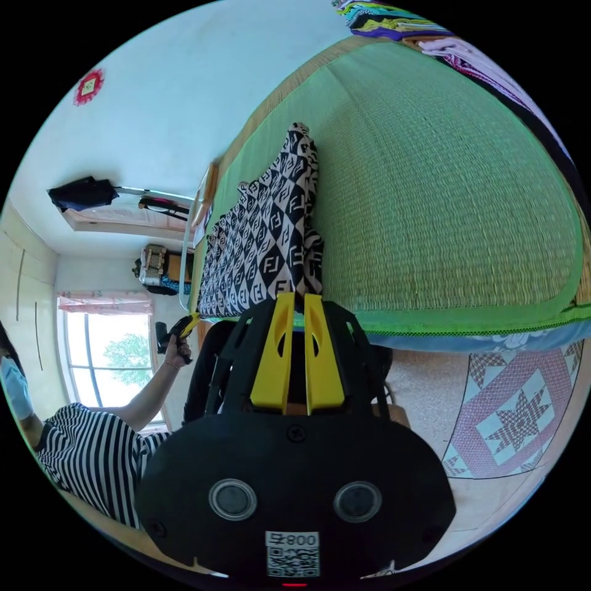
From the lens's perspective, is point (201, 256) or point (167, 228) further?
point (167, 228)

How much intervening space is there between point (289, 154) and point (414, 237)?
31.1 cm

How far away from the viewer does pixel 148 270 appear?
89.82 inches

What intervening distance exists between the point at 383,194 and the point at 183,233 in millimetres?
3216

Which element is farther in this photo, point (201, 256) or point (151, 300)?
point (151, 300)

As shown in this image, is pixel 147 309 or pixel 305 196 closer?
pixel 305 196

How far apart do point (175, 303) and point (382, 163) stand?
4278 mm

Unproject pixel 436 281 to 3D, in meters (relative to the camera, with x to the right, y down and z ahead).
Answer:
(0.145, -0.020, 0.147)

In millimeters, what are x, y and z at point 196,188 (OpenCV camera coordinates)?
(-1036, -1122, 1342)

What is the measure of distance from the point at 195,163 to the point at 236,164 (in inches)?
28.65

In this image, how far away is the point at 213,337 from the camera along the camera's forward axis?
1.739 feet

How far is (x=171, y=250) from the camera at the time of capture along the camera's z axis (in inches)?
107.30

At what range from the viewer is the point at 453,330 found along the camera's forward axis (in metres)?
0.133

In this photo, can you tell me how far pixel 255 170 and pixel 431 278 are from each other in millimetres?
675

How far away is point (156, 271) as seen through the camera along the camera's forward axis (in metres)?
2.390

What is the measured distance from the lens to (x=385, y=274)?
193 millimetres

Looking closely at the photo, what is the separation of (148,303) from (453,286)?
439.2 cm

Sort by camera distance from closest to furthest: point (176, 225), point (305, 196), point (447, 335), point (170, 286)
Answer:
point (447, 335), point (305, 196), point (176, 225), point (170, 286)

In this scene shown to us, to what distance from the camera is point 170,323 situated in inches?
127.83

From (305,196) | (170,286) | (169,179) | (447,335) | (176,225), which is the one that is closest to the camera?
(447,335)

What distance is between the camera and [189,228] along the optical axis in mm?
1363

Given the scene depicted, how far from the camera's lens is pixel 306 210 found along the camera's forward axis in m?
0.264

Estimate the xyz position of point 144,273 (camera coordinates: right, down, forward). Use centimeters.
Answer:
(-264.0, -46.8, 224.2)
